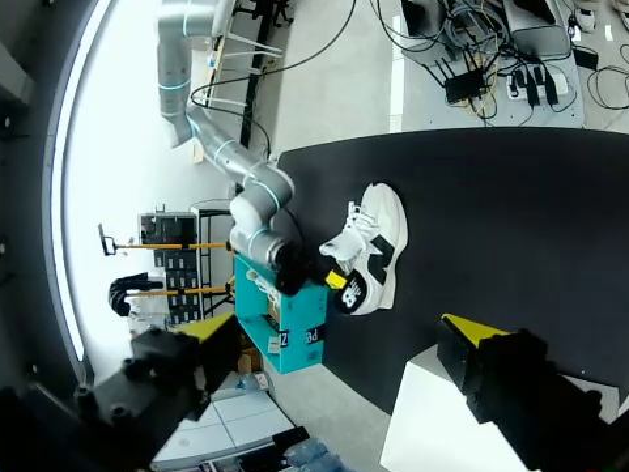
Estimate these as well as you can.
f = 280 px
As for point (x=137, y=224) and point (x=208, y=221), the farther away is point (x=208, y=221).
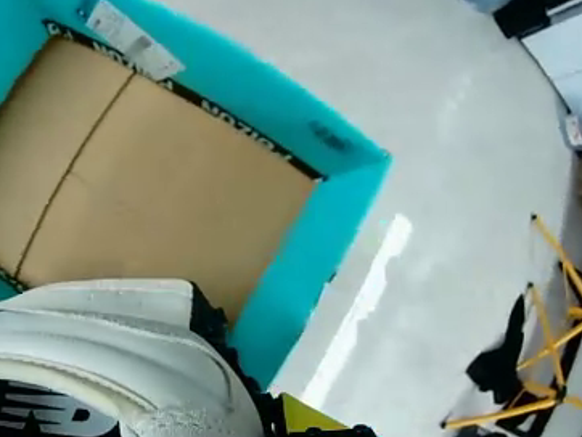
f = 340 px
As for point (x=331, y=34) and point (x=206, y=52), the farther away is point (x=331, y=34).
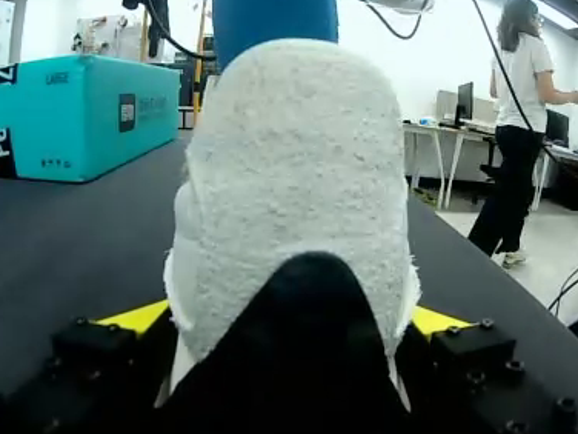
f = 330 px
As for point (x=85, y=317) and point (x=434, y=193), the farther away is point (x=434, y=193).
